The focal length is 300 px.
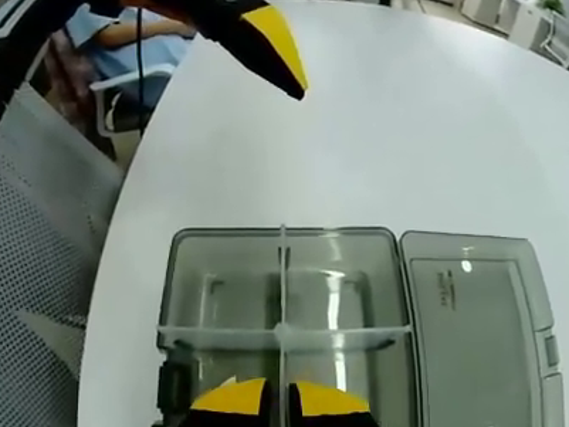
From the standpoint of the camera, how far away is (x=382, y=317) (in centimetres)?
15.4

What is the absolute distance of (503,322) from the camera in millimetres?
139

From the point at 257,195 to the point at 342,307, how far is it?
0.337 ft

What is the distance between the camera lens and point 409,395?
11.2 cm

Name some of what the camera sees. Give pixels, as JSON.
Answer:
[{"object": "thin clear divider", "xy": [284, 285]}]

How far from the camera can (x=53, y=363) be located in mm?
146

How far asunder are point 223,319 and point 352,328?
0.253ft

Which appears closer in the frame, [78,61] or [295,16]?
[295,16]

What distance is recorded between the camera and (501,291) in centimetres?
14.9

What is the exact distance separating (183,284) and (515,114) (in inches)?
17.76

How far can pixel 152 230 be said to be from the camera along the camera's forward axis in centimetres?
20.7

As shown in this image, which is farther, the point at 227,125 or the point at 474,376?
the point at 227,125

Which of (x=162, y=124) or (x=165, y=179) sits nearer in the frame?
(x=165, y=179)

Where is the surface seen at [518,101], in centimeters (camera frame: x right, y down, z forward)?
(36.1, -18.8, 33.8)

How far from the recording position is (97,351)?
0.506ft

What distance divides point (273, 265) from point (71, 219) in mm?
166

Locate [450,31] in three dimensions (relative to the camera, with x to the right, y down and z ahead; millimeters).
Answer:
(351, -402, 486)

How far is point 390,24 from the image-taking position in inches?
18.14
